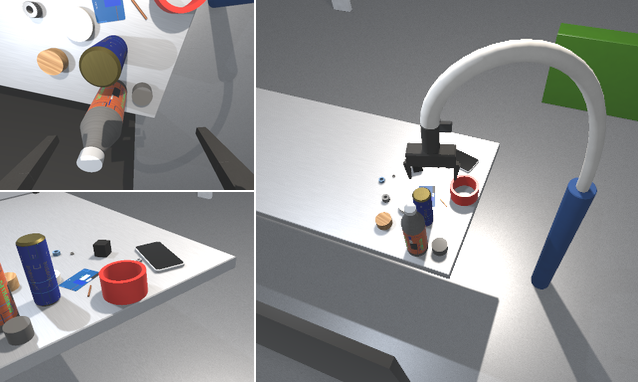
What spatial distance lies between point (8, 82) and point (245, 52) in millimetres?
1240

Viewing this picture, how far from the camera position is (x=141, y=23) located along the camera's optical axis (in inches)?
11.12

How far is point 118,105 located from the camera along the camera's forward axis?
25.4 cm

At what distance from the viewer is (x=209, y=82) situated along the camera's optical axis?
105.5 centimetres

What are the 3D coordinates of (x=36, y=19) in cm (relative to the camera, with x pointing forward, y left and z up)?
(29.6, 16.4, 13.8)

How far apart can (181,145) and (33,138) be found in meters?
1.202

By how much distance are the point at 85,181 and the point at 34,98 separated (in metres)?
0.542

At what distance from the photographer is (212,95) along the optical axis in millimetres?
1099

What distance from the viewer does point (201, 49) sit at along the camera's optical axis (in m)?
0.957

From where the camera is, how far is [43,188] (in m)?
0.443

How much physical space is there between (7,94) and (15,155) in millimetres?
410

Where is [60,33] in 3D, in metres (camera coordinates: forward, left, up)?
(0.303, 0.125, 0.118)

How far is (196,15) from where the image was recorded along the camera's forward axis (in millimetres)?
874

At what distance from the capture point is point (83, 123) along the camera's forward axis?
0.215 metres

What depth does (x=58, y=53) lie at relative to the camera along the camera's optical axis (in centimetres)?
30.1

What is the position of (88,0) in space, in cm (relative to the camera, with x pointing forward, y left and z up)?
(27.4, 6.4, 16.6)
